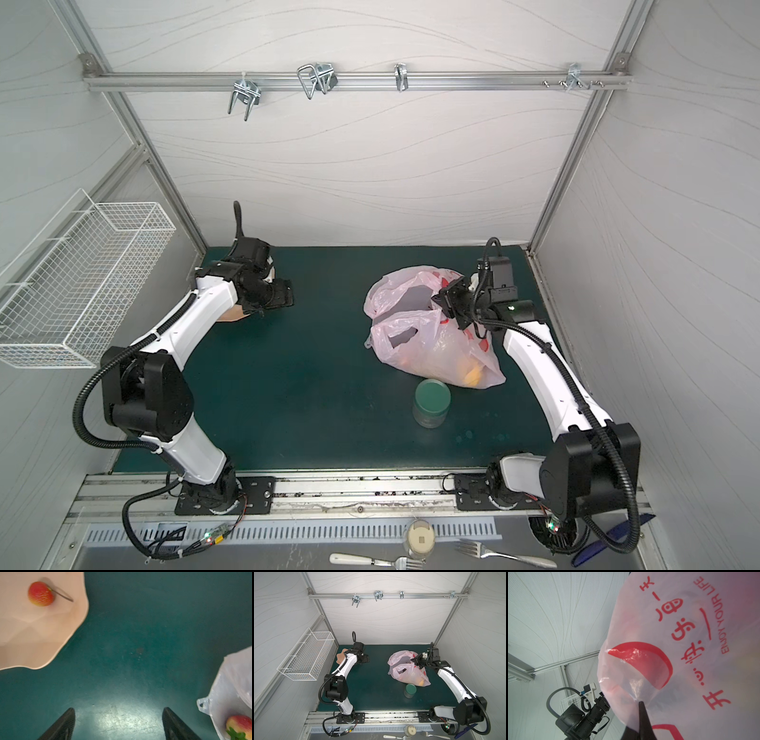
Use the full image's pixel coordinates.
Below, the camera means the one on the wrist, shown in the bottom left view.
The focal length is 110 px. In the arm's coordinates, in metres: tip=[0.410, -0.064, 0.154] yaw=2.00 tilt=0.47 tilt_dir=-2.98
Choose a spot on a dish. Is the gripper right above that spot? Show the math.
Dish: at (15, 640)
Going straight down, the gripper lands at: (108, 679)
Gap right in the picture ≈ -0.164 m
Gap up in the picture ≈ 0.074 m
Picture right, in the arm's axes = (cos(yaw), sin(yaw)) = (cos(2.00), sin(2.00)) = (-0.416, 0.909)
Picture up, in the arm's axes = (-sin(yaw), cos(yaw)) = (-0.909, -0.416)
Move = gap right · picture right + gap up · picture up = -0.164 · (-0.416, 0.909) + 0.074 · (-0.909, -0.416) = (0.001, -0.180) m
Goal = tip + move = (0.410, -0.064) + (0.001, -0.180) = (0.411, -0.244) m
Length of the move = √(0.001² + (-0.180)²) = 0.180 m
Lined up (within 0.02 m)? 0.180 ≥ 0.02, so no
